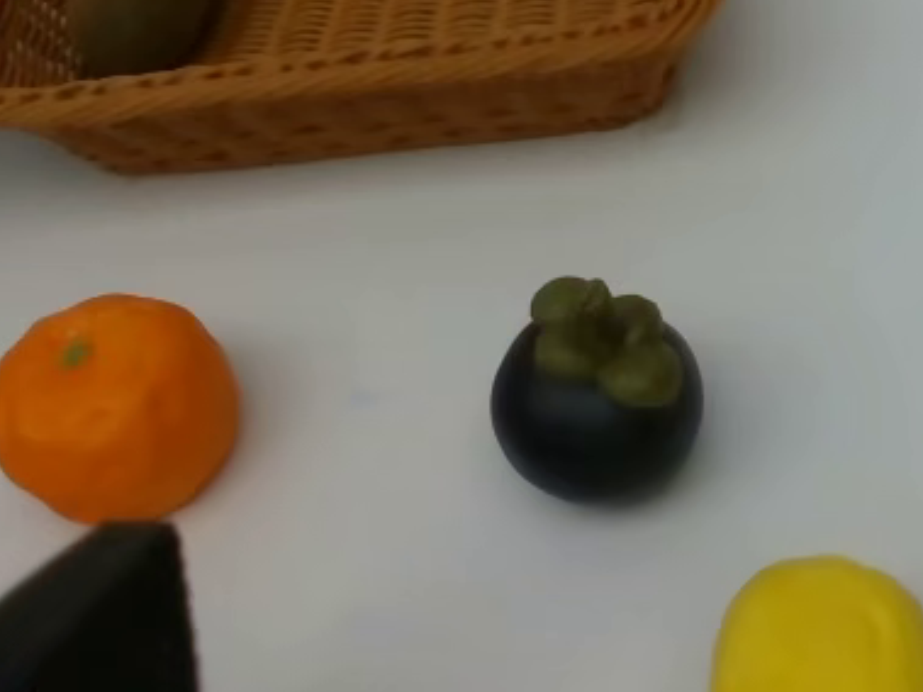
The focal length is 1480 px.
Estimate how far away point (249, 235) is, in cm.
54.8
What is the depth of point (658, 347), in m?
0.42
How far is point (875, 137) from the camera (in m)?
0.54
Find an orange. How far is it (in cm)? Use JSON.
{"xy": [113, 408], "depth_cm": 44.0}
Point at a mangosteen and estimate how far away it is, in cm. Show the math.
Position in the image: (600, 400)
Opposite edges: (558, 496), (640, 298)
Span in the image = √((640 - 558)² + (496 - 298)²) = 214 px
Actual span ≈ 6.1 cm
Depth = focal length · actual span / span in the image = 1480 · 6.1 / 214 = 42.2 cm
